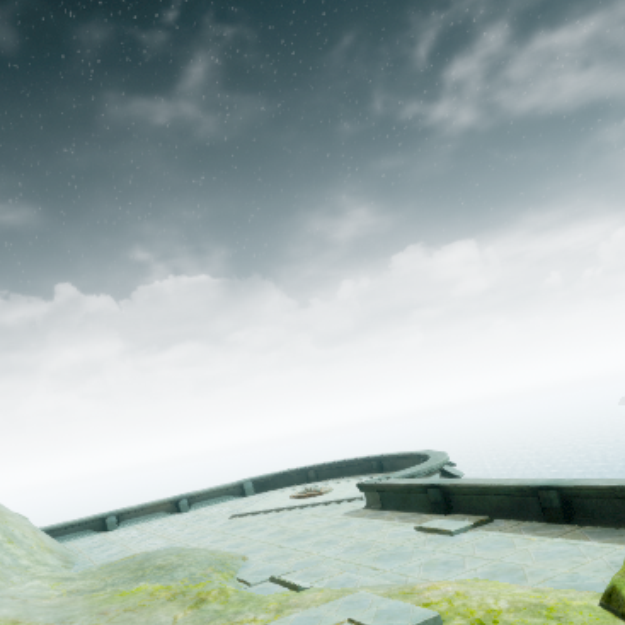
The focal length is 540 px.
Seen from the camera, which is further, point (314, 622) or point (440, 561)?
point (440, 561)

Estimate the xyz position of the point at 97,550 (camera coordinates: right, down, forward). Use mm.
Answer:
(-8411, 9379, 20010)

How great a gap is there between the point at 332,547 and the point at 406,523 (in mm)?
2511

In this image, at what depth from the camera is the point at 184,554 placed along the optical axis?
14.0m

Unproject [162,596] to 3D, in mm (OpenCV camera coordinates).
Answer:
(-2917, 5503, 10031)

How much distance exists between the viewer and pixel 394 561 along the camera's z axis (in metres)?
12.2

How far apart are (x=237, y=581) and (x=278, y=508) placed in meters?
10.1

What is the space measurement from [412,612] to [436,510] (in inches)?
391

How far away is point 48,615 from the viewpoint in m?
9.68

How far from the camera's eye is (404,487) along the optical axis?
56.9 ft

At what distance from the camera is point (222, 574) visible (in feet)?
39.9

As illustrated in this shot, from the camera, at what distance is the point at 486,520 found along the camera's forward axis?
1423cm

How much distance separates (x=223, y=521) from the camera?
2172 cm

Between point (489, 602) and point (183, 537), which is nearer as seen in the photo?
point (489, 602)

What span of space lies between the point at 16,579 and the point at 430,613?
1038 cm

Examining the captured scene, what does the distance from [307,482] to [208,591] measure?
810 inches

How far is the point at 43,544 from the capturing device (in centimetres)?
1818

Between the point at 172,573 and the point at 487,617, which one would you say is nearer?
the point at 487,617

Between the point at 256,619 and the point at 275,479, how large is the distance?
2254 cm

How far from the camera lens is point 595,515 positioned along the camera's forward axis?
12575mm

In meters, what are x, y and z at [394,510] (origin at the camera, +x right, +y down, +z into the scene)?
(2.46, 6.43, 17.96)

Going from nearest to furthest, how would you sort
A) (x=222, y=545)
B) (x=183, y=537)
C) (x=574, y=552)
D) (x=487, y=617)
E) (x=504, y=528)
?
(x=487, y=617)
(x=574, y=552)
(x=504, y=528)
(x=222, y=545)
(x=183, y=537)

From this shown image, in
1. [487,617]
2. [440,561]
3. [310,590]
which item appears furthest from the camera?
[440,561]
